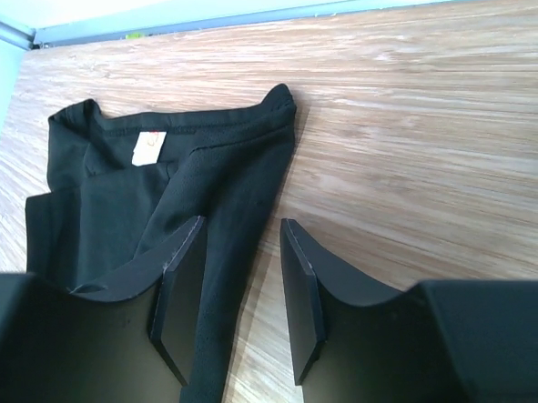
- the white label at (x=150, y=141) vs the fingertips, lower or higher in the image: higher
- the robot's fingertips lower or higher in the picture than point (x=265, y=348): higher
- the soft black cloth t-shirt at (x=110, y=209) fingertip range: 126 mm
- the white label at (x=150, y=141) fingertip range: 107 mm
